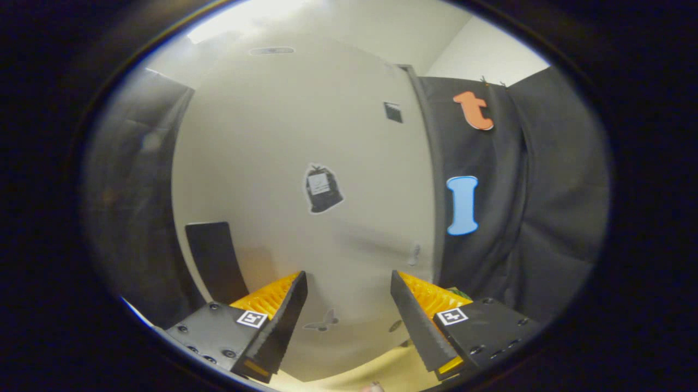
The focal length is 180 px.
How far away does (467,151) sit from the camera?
70.1 cm

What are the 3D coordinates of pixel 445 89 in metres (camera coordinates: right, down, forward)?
(0.497, -0.703, 0.673)

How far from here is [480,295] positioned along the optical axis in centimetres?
75.7

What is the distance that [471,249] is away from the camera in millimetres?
757

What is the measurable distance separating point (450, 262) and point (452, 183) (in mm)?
474

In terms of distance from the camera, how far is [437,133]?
73.7 centimetres

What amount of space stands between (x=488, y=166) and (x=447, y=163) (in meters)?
0.23

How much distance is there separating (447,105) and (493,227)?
752 mm

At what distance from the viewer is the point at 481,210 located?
71.6 centimetres

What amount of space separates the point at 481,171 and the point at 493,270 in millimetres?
651

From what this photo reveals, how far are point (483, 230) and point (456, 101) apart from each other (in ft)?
2.56

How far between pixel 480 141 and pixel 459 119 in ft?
0.54

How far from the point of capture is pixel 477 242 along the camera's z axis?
74.1 cm

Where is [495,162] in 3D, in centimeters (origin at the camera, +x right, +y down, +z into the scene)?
(70.2, -23.1, 65.7)

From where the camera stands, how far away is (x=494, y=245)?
0.71m

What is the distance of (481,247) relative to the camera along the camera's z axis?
2.412ft

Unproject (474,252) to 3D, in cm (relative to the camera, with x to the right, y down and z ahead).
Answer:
(63.8, 29.8, 75.2)

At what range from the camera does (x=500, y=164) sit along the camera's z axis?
25.49 inches
